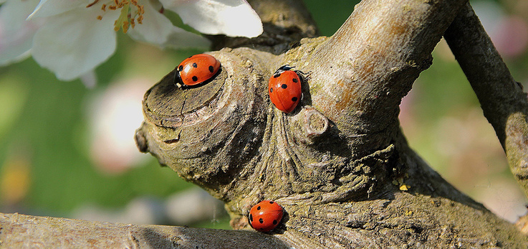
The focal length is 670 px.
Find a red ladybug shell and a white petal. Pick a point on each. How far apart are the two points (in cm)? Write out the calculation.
Red ladybug shell: pixel (285, 89), depth ≈ 9.7 cm
White petal: pixel (75, 42), depth ≈ 11.6 cm
Offset across the image ≈ 3.7 cm
Depth offset = 11.6 - 9.7 = 1.9 cm
Distance = sqrt(offset across the image^2 + depth offset^2) = sqrt(3.7^2 + 1.9^2) = 4.2 cm
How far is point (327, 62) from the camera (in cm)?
10.1
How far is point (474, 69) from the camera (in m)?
0.105
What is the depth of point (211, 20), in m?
0.109
